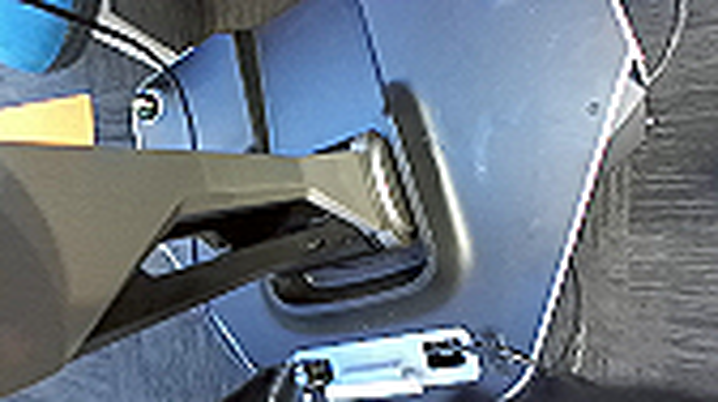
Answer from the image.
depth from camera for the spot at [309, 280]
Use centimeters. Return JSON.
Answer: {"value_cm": 49}
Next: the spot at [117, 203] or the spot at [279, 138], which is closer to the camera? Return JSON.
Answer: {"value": "spot at [117, 203]"}
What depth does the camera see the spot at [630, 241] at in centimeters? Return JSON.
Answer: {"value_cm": 61}
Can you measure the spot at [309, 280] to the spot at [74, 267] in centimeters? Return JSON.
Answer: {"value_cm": 38}
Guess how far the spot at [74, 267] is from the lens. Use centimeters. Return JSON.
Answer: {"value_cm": 12}
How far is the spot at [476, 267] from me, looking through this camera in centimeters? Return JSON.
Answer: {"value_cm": 39}
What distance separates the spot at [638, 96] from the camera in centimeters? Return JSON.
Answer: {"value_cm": 34}
